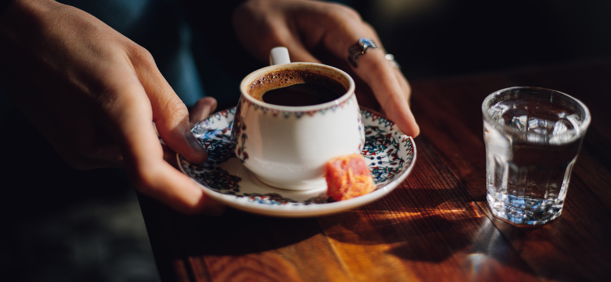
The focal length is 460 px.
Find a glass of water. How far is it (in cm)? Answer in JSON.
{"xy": [530, 150], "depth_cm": 21.9}
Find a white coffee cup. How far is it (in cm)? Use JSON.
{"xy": [295, 130], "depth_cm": 22.1}
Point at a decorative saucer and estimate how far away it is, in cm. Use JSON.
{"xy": [294, 202], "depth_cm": 23.0}
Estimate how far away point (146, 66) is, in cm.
25.6
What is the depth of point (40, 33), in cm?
25.0
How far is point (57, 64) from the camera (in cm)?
24.4
